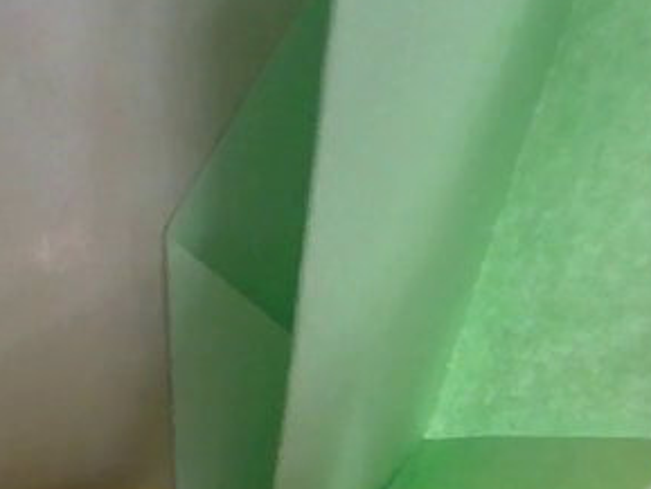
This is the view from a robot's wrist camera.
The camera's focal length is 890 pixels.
Q1. Relative to the camera, is the point at (x=201, y=307) nearer than the point at (x=494, y=341)?
A1. Yes

Q2. Please identify which of the point at (x=120, y=244) and the point at (x=453, y=325) is nearest the camera.
A2. The point at (x=120, y=244)

Q3. Please tell me the depth of the point at (x=158, y=179) as seen from the camera.
A3. 3.4 inches

Q4. What distance separates the point at (x=453, y=325) from the point at (x=120, y=244)?
A4. 2.1 inches

